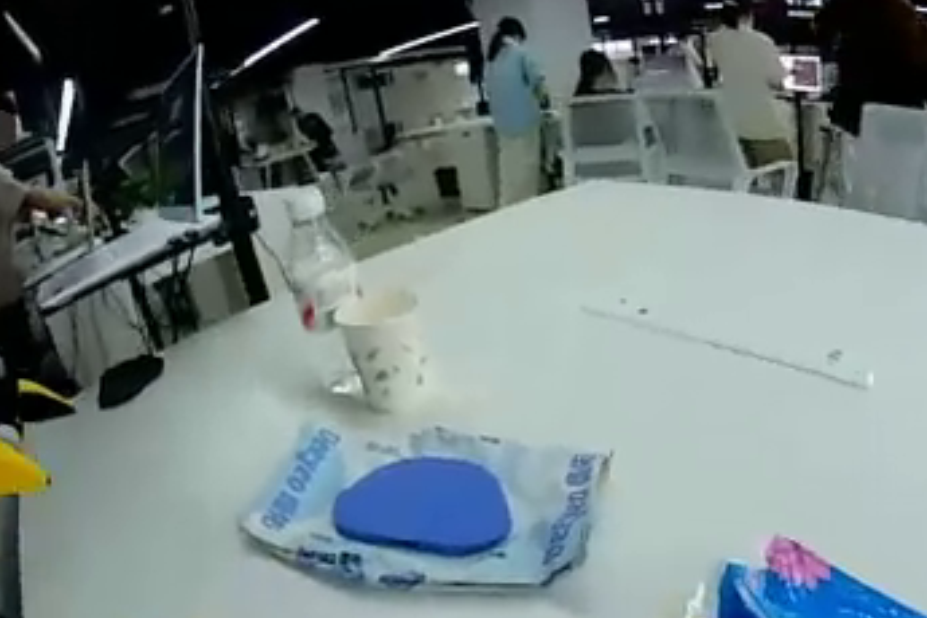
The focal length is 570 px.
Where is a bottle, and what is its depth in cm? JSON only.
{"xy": [318, 256], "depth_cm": 44.7}
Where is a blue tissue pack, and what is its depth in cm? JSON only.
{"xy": [549, 484], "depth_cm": 32.7}
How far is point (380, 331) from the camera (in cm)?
41.6
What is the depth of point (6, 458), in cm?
24.0
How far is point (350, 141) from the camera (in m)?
5.188
